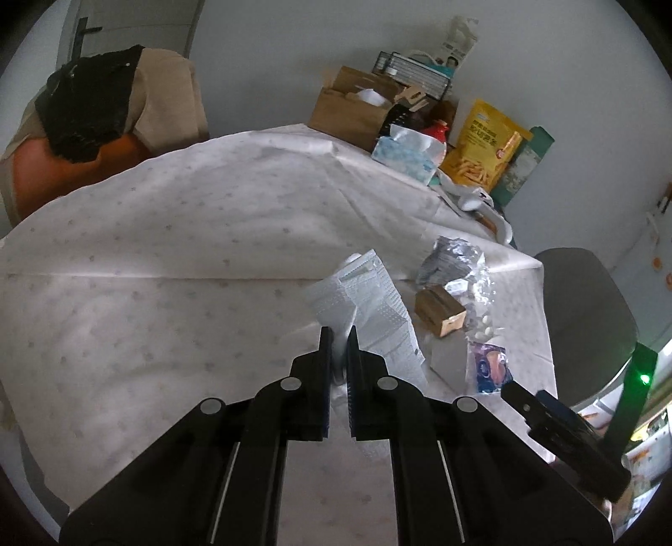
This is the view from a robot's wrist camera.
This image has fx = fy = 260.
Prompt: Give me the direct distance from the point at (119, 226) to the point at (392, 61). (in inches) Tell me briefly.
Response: Looks like 35.0 inches.

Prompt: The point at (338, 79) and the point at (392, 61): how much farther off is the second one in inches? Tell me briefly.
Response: Looks like 4.8 inches.

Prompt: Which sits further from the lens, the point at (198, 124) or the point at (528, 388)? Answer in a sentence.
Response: The more distant is the point at (198, 124).

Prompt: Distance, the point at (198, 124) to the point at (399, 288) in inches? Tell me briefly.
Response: Straight line: 20.2 inches.

